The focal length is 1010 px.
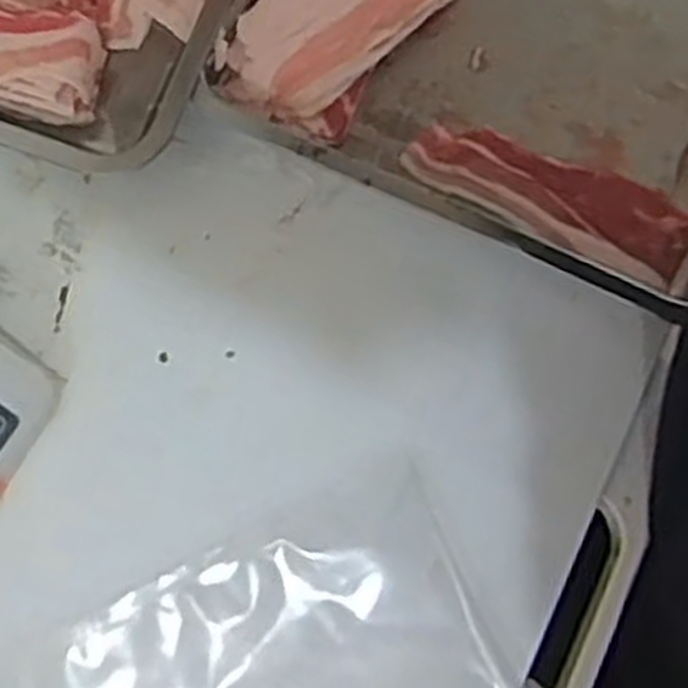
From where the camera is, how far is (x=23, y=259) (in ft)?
1.922

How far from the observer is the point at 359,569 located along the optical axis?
56.4 centimetres

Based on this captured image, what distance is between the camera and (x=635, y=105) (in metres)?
0.647

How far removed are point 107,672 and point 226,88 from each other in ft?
1.099

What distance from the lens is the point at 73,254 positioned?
0.590 metres

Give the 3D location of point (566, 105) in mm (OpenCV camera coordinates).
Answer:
(138, -152, 646)

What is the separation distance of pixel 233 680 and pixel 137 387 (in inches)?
6.24

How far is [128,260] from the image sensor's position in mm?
595

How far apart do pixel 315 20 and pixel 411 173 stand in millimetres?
111

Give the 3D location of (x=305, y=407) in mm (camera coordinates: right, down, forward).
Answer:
(-24, 34, 585)

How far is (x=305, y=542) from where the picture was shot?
56.6 cm

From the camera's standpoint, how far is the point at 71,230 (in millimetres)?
594

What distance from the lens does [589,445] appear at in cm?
60.1

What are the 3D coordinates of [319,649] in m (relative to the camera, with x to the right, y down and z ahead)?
(-0.016, 0.153, 0.550)

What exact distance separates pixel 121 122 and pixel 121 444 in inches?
7.68

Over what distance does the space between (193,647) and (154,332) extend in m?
0.168

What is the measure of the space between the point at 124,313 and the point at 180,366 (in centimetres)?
4.6

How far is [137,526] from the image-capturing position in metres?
0.556
